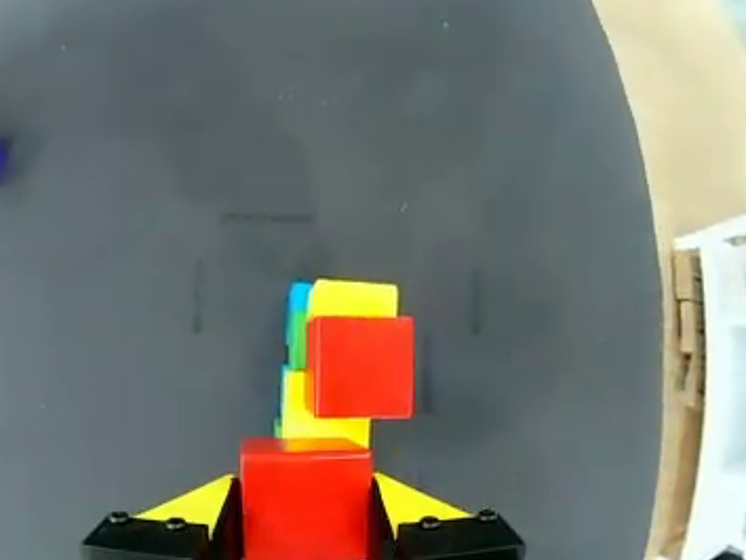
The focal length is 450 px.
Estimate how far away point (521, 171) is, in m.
0.273
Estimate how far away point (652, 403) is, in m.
0.270
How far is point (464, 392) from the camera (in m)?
0.253
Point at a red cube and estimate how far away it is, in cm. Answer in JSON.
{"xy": [359, 356], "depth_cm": 12.8}
